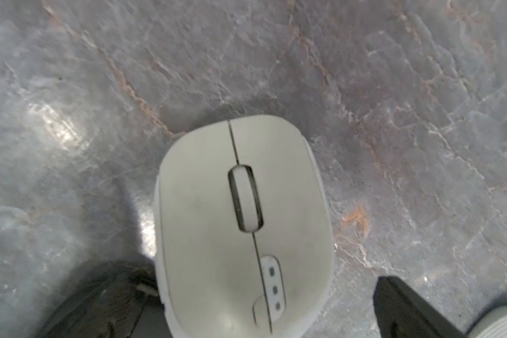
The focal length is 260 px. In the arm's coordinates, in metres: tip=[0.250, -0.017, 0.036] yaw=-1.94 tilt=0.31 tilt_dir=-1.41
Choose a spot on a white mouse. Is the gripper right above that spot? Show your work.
White mouse: at (242, 225)
Spot straight below the gripper: (248, 293)
Gap right in the image ≈ -0.001 m
Gap up in the image ≈ 0.028 m
Image right, in the arm's axes = (cos(yaw), sin(yaw)) = (cos(-1.94), sin(-1.94)) = (-0.361, -0.933)
Image up, in the arm's axes = (-sin(yaw), cos(yaw)) = (0.933, -0.361)
Move = gap right × image right + gap up × image up = -0.001 × (-0.361, -0.933) + 0.028 × (0.933, -0.361) = (0.026, -0.009) m
Target = tip + move = (0.250, -0.017) + (0.026, -0.009) = (0.276, -0.026) m
Length of the move = √(0.026² + (-0.009)²) = 0.028 m
Lined up (within 0.02 m)? 0.028 ≥ 0.02, so no
